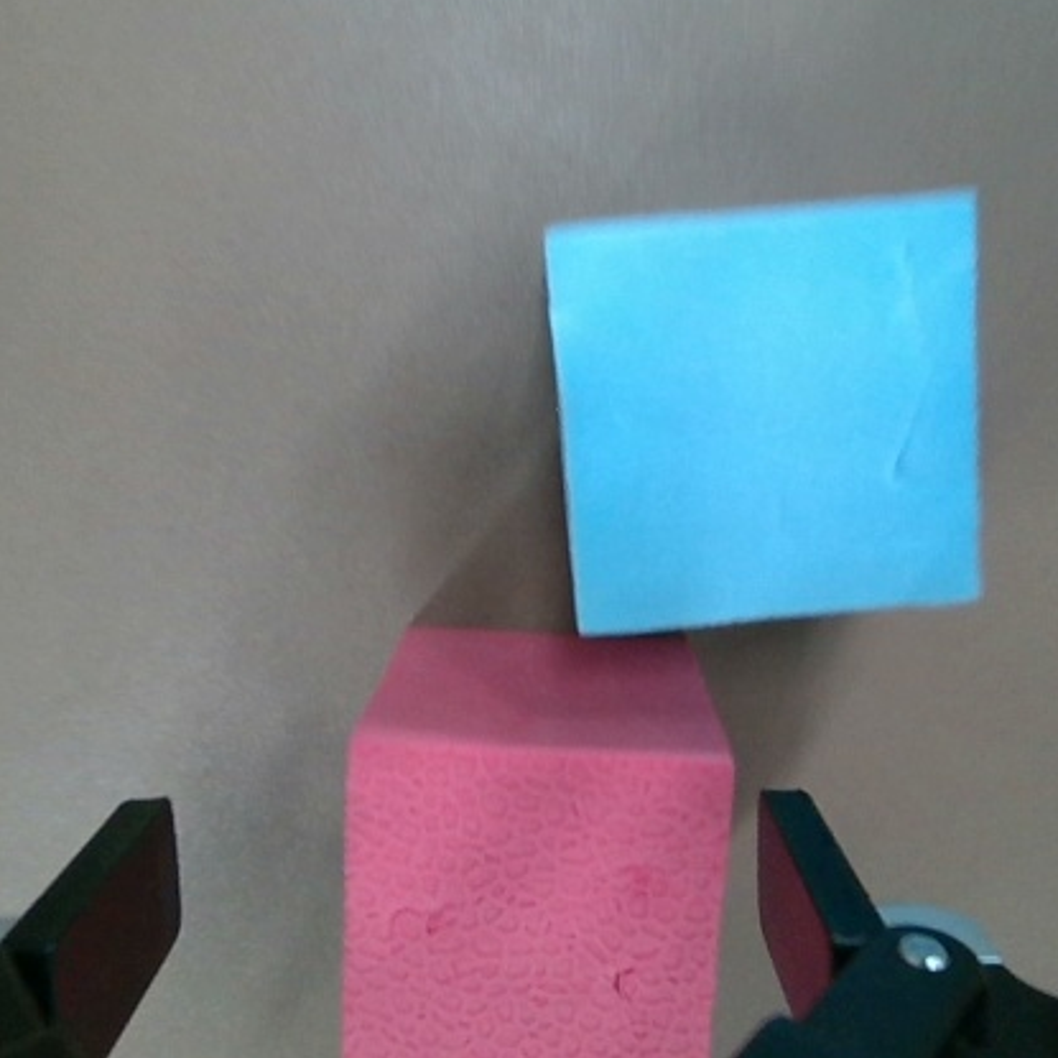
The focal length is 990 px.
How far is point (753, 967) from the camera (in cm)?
21.6
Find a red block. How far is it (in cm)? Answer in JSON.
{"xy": [534, 860], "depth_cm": 15.5}
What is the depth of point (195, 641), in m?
0.208
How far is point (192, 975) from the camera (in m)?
0.220
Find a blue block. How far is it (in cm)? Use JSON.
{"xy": [763, 411], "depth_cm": 14.0}
